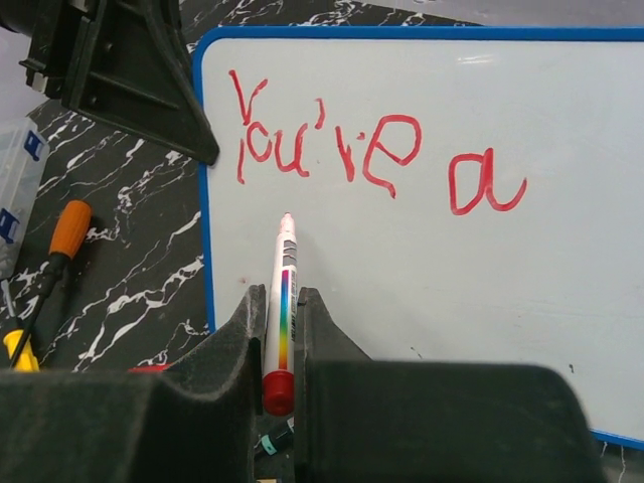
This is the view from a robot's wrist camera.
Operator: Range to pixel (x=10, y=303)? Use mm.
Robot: The depth of pixel (x=10, y=303) is 376 millimetres.
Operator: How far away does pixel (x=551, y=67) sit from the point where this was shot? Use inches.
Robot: Measured from the camera, pixel (x=551, y=67) is 8 inches away.
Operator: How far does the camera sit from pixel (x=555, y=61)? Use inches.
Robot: In this image, the depth of pixel (x=555, y=61) is roughly 8 inches.
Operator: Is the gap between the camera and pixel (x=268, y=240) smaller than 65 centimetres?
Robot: Yes.
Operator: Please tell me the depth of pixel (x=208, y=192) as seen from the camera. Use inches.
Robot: The depth of pixel (x=208, y=192) is 11 inches.
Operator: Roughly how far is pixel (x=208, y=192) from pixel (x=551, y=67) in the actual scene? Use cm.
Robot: Straight-line distance, pixel (x=208, y=192) to pixel (x=551, y=67): 19 centimetres.
